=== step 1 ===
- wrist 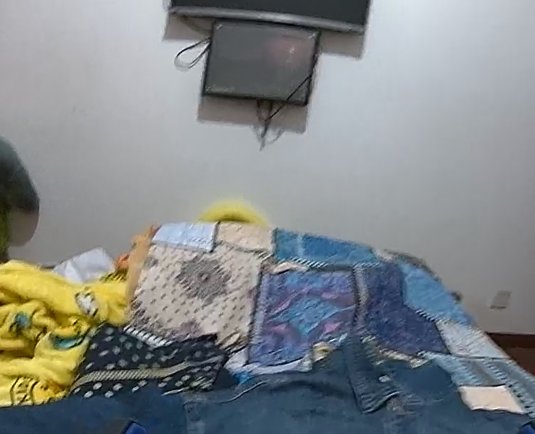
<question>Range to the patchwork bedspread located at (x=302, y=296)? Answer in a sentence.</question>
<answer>Measured from the camera, the patchwork bedspread located at (x=302, y=296) is 0.805 metres away.</answer>
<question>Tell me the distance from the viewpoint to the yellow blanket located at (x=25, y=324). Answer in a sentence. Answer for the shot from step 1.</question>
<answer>Along the camera's viewing axis, the yellow blanket located at (x=25, y=324) is 0.530 metres out.</answer>
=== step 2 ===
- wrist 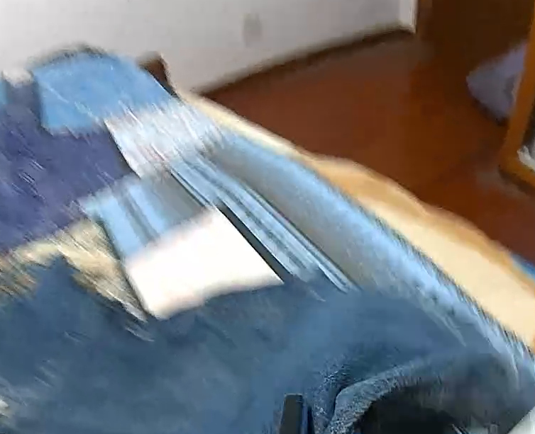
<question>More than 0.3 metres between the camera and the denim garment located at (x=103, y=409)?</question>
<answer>nope</answer>
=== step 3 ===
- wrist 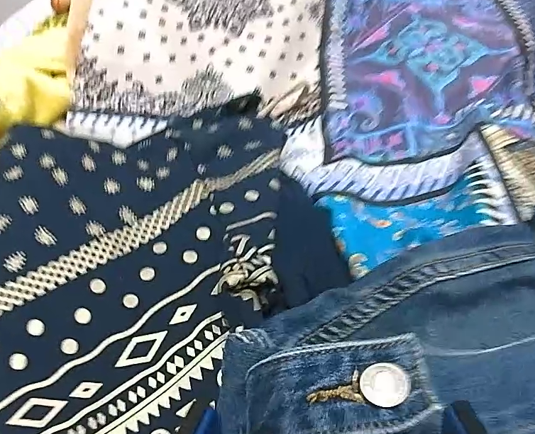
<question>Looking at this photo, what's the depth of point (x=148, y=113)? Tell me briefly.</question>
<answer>The range from the camera to point (x=148, y=113) is 0.343 metres.</answer>
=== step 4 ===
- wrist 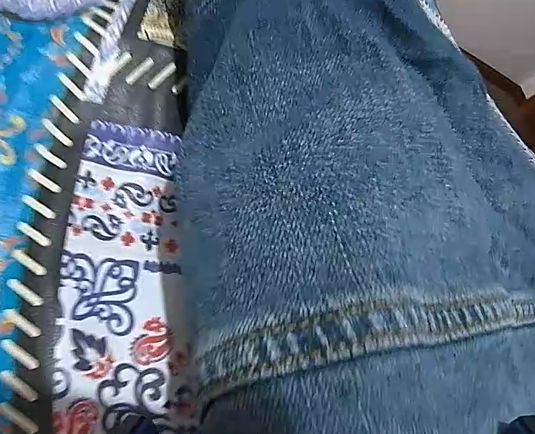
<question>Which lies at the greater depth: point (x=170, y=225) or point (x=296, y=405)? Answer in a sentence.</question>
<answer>When point (x=170, y=225) and point (x=296, y=405) are compared by camera distance, the farther is point (x=170, y=225).</answer>
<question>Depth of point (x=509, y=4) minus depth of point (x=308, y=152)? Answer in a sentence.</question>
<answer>The depth offset of point (x=509, y=4) relative to point (x=308, y=152) is 1.361 metres.</answer>
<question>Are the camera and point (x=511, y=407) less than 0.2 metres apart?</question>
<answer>yep</answer>
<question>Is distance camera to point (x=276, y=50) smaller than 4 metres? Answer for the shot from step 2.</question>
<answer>yep</answer>
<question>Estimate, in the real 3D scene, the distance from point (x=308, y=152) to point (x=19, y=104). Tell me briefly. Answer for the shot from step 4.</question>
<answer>Point (x=308, y=152) and point (x=19, y=104) are 0.111 metres apart.</answer>
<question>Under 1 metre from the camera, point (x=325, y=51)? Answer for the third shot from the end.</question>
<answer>nope</answer>
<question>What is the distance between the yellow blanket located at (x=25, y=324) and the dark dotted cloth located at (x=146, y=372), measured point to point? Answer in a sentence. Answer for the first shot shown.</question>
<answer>The yellow blanket located at (x=25, y=324) and the dark dotted cloth located at (x=146, y=372) sit about 0.190 metres from each other.</answer>
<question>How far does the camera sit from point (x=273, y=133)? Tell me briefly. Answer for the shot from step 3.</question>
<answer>The depth at point (x=273, y=133) is 0.320 metres.</answer>
